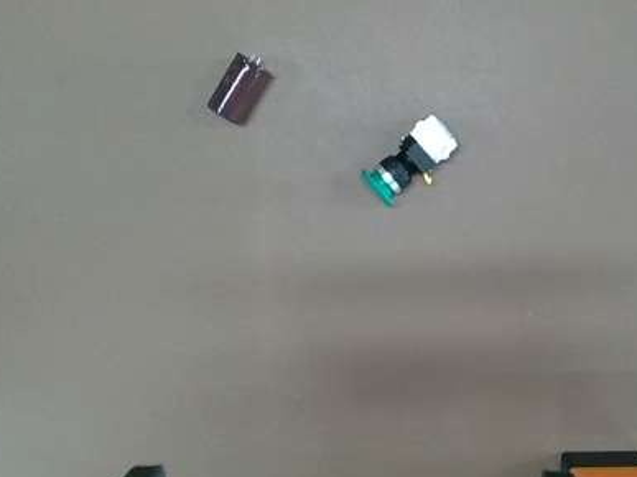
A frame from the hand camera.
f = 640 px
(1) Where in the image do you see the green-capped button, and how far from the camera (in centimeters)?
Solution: (405, 163), 51.6 cm
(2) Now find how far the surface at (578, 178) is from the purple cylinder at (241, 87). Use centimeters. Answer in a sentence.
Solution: The estimated distance from the surface at (578, 178) to the purple cylinder at (241, 87) is 28.9 cm.
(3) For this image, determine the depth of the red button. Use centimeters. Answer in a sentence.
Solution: I can't see the red button here.
